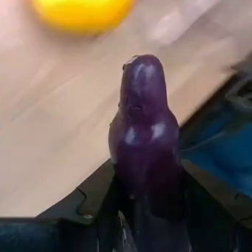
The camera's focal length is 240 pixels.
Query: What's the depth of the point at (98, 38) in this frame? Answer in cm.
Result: 18.6 cm.
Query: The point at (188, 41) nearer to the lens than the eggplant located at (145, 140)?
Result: No.
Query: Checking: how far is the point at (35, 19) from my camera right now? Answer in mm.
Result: 159 mm.
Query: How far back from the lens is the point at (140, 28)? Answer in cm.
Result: 20.2 cm.
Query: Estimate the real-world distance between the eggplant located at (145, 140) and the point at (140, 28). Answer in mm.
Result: 154 mm.
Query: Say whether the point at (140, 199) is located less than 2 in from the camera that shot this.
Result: No.
